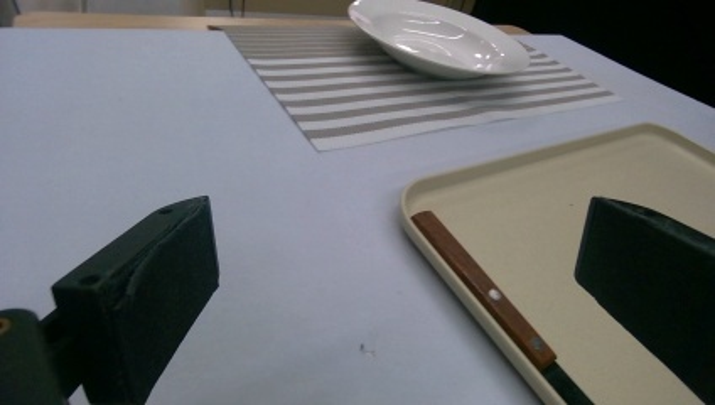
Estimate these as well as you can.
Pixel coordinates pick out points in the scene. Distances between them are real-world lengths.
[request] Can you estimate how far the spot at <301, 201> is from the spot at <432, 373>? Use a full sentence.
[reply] The straight-line distance between the spot at <432, 373> and the spot at <301, 201> is 0.118 m.
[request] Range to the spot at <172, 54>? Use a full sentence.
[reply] The depth of the spot at <172, 54> is 0.323 m.
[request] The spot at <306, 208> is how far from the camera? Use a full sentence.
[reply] The distance between the lens and the spot at <306, 208> is 0.217 m.
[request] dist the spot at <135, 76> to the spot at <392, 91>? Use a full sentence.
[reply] The distance from the spot at <135, 76> to the spot at <392, 91> is 0.219 m.
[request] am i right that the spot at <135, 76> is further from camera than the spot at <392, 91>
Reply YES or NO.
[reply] NO
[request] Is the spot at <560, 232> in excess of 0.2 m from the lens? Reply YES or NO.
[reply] YES
